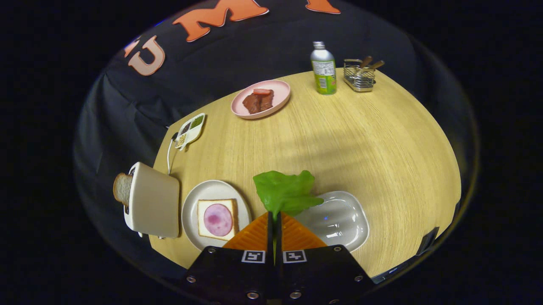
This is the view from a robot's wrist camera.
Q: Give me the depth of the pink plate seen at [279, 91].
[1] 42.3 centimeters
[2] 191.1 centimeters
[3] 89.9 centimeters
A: 1
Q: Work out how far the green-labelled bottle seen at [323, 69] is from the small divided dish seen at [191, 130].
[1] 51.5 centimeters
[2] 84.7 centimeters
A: 1
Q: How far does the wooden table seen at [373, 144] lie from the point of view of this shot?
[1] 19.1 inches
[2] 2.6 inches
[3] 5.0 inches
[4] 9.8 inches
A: 4
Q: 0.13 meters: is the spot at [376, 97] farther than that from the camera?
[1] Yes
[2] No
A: 1
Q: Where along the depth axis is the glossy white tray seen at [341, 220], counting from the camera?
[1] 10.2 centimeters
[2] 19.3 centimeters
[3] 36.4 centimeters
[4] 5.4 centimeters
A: 2
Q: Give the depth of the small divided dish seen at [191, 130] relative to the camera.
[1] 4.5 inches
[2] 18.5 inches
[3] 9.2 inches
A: 2
